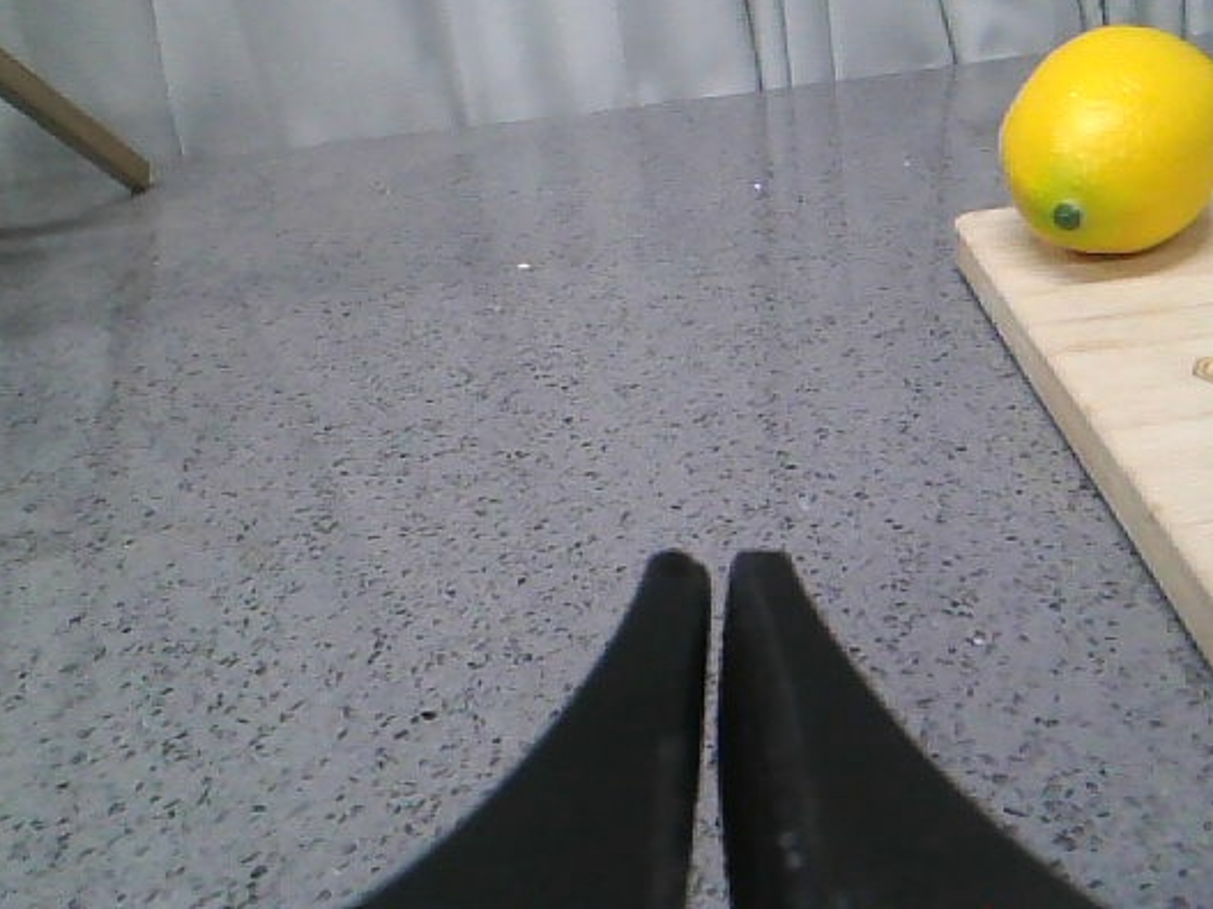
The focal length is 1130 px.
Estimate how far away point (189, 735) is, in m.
0.240
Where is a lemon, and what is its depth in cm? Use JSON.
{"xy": [1115, 136], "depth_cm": 32.6}
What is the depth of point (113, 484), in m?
0.345
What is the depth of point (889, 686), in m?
0.226
